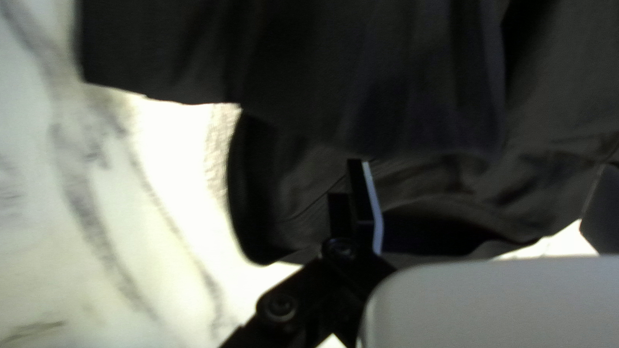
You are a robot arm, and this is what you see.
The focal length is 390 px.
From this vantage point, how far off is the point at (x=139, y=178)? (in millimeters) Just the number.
221
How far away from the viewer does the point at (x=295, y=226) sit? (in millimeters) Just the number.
214
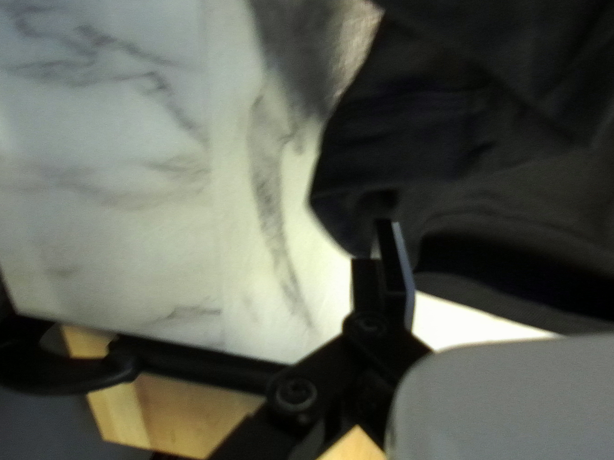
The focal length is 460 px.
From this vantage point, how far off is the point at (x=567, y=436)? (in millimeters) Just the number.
59
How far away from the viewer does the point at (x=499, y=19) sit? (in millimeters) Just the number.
175
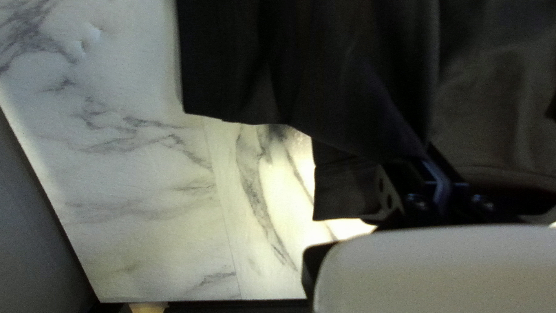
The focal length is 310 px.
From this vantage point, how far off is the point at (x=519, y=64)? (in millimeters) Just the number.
192
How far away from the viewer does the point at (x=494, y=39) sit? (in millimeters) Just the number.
186
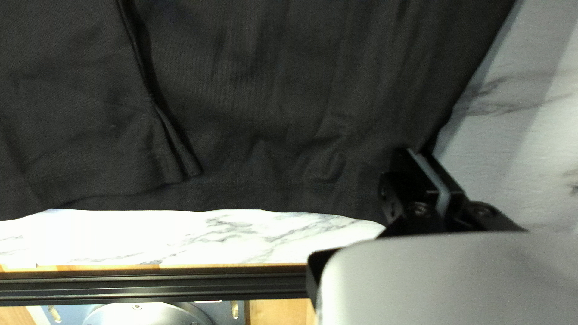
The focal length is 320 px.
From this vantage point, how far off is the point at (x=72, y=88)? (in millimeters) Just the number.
188
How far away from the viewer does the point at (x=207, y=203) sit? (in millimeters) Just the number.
233
